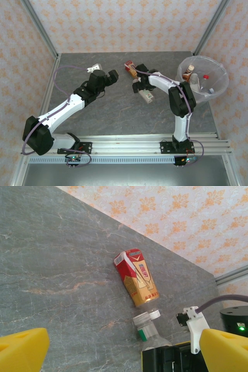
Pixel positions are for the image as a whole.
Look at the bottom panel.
Does the red-gold bottle at column 136, row 277 measure less than 5.3 centimetres from side to side? Return a boolean.
false
From where this photo was taken, how far away is the red-gold bottle at column 136, row 277? Report lengths in centimeters. Use a full sentence.
The distance from the camera to the red-gold bottle at column 136, row 277 is 36.4 centimetres.
How long is the red-gold bottle at column 136, row 277, as best you can tell? Report lengths in centimeters. Use a full sentence.
Physically, the red-gold bottle at column 136, row 277 is about 17.7 centimetres in length.
